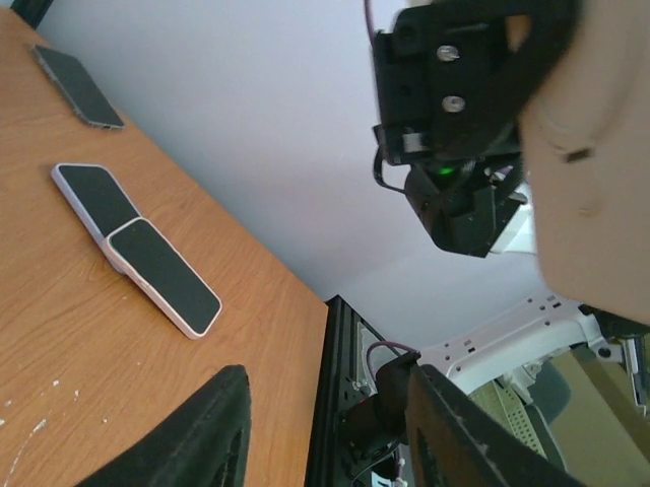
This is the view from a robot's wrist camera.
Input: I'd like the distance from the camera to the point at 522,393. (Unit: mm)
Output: ~1333 millimeters
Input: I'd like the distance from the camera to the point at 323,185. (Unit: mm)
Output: ~722 millimeters
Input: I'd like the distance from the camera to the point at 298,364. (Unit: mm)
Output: ~573 millimeters
